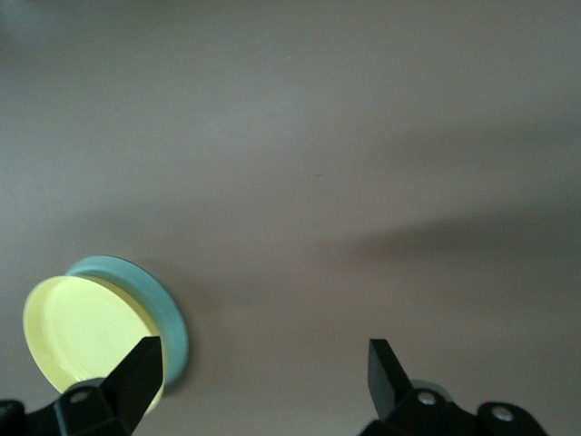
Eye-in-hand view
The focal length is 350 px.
Query: State the distance between the gripper fingertips and the yellow plate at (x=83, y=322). Answer in centimetres.
Result: 34.8 cm
